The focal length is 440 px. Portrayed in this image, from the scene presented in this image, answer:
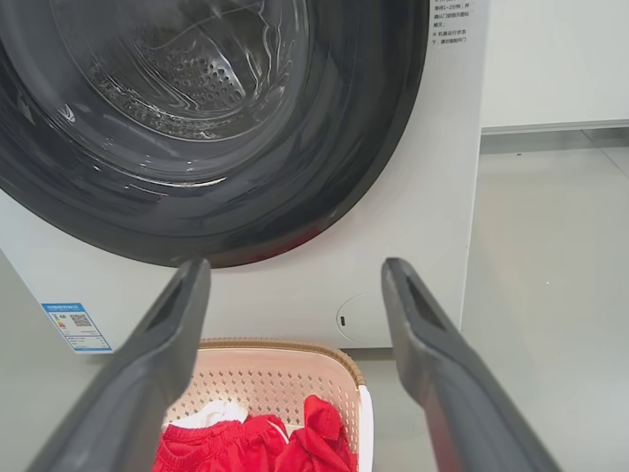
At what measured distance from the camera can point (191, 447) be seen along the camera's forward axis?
500 mm

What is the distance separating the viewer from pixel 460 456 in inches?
2.56

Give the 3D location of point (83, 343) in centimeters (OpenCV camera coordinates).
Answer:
(-35.4, 16.5, 65.7)

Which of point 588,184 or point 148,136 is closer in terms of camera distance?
point 148,136

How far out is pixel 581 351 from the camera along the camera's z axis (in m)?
0.60

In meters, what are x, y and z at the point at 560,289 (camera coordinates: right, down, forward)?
(0.398, 0.087, 0.701)

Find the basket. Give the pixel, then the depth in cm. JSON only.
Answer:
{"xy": [276, 368], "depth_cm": 51.1}

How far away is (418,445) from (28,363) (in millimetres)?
687

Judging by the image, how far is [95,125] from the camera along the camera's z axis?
486 millimetres

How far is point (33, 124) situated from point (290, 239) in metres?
0.30

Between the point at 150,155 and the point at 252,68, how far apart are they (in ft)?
0.49

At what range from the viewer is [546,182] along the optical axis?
0.98 m

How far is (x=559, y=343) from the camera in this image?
61.4cm

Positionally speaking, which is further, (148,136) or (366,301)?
(366,301)

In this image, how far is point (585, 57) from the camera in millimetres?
949

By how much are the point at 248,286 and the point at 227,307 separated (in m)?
0.05

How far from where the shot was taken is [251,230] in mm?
467

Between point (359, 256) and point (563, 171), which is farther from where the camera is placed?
point (563, 171)
